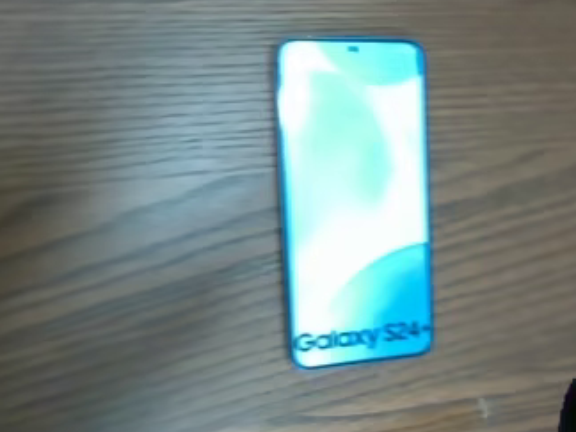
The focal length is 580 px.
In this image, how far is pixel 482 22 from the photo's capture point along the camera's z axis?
0.310m

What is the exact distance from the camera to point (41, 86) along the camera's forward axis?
245mm

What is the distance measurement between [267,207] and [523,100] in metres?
0.156

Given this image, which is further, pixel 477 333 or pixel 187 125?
pixel 477 333

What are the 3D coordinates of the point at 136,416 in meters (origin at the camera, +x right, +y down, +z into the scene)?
(-0.070, 0.092, 0.263)

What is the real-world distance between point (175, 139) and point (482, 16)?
0.580 feet

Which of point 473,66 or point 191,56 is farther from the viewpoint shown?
point 473,66

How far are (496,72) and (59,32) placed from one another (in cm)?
22.2

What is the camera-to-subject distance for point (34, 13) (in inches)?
9.57

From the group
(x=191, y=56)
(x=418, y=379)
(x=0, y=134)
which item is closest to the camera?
(x=0, y=134)

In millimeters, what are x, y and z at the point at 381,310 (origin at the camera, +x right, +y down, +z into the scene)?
(46, 46, 290)

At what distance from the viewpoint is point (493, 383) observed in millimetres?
320

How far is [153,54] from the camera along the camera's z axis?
0.850 ft

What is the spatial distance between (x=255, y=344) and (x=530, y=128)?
18.9cm

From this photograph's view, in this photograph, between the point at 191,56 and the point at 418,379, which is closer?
the point at 191,56

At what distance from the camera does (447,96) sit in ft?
1.001

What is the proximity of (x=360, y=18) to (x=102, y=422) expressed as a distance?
228mm

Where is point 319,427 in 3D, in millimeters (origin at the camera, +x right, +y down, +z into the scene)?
(15, 105, 290)

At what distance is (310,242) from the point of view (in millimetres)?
278

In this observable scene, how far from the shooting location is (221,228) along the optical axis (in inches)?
10.68

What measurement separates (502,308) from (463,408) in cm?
5.8

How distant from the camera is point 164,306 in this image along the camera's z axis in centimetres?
26.5

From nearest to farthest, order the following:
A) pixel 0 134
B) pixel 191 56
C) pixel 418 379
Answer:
pixel 0 134 → pixel 191 56 → pixel 418 379
